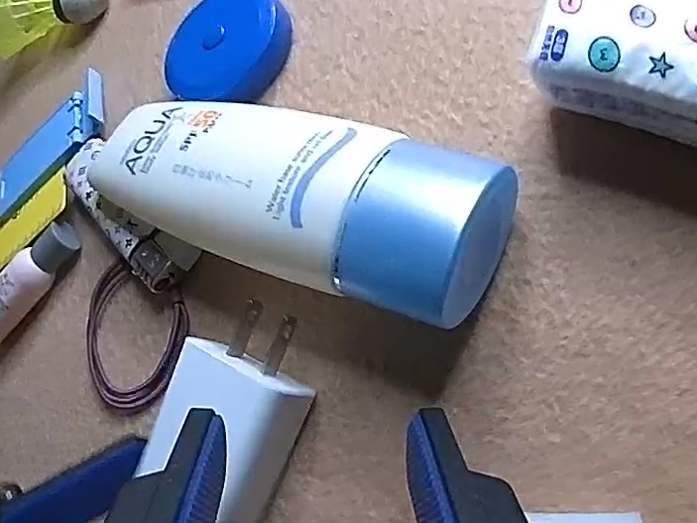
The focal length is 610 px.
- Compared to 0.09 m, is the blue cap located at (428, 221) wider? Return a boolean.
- False
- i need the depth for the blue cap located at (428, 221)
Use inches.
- 5.1 in
